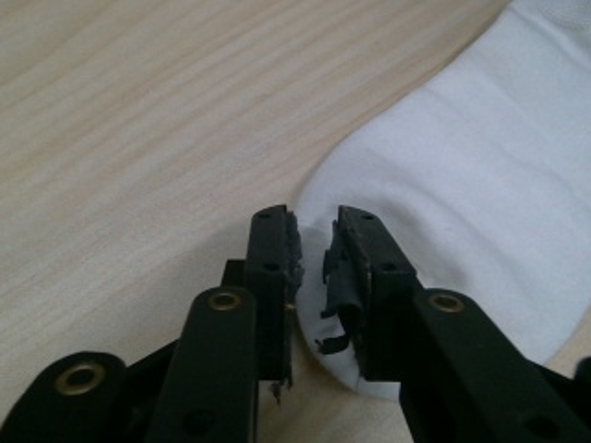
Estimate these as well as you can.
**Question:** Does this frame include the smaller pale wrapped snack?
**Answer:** Nope.

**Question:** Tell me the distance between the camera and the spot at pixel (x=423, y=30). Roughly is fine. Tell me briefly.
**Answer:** Around 151 mm.

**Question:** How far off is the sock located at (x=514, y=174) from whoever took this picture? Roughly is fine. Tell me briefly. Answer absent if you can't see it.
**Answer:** Around 133 mm.

